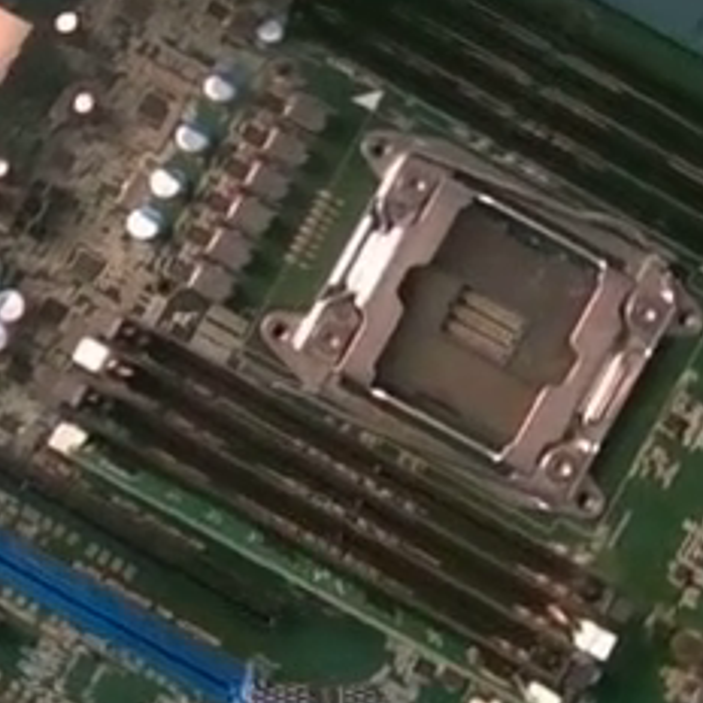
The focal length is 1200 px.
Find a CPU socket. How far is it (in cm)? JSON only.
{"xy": [489, 313], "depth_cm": 32.1}
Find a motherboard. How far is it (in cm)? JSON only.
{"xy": [407, 340], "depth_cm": 32.1}
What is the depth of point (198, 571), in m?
0.314
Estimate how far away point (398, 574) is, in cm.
31.8
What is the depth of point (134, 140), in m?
0.325
